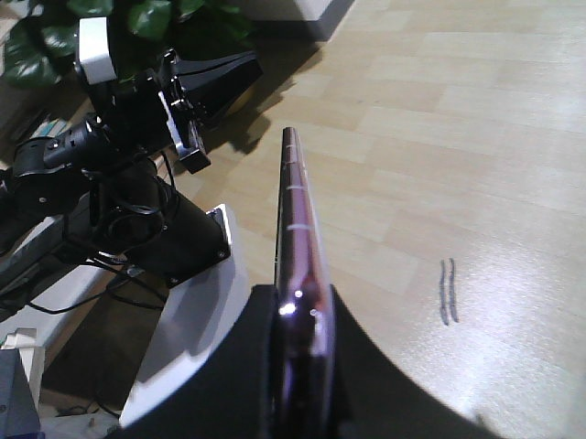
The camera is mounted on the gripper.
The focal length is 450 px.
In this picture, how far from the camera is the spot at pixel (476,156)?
1.356m.

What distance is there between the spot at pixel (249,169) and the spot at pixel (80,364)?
0.957m.

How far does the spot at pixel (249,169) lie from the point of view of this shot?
1.777m.

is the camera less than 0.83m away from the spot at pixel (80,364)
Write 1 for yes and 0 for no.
0

